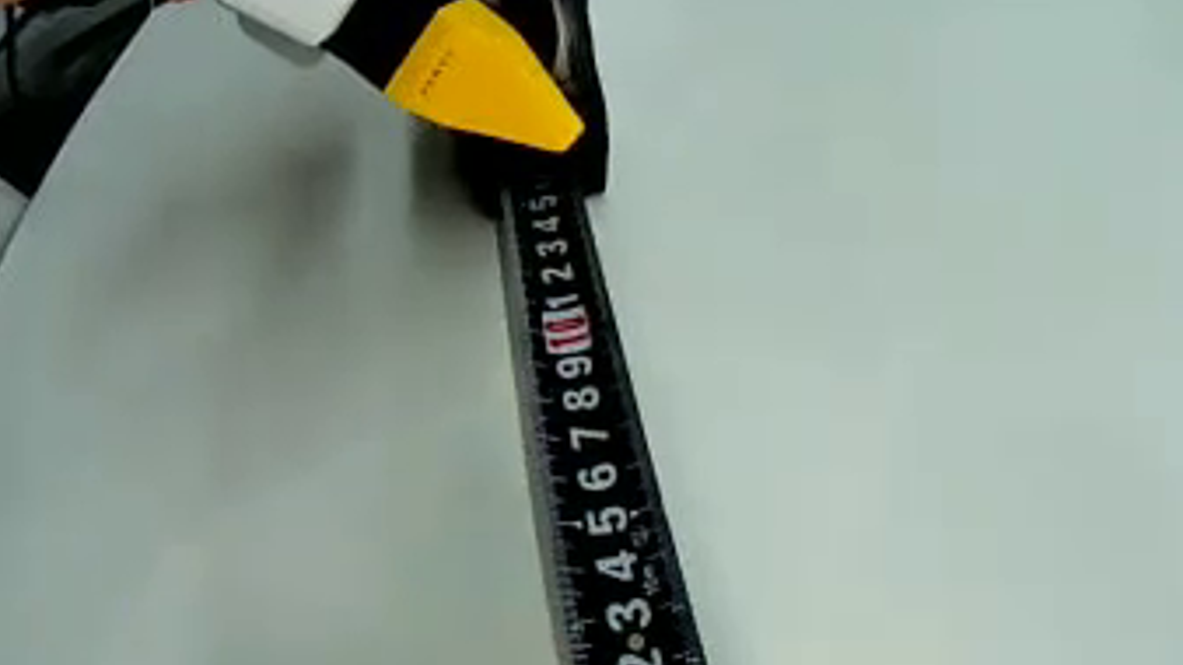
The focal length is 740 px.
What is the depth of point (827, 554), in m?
0.144
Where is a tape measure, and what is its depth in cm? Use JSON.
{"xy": [617, 582], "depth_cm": 12.4}
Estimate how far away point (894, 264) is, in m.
0.192
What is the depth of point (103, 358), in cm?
19.5
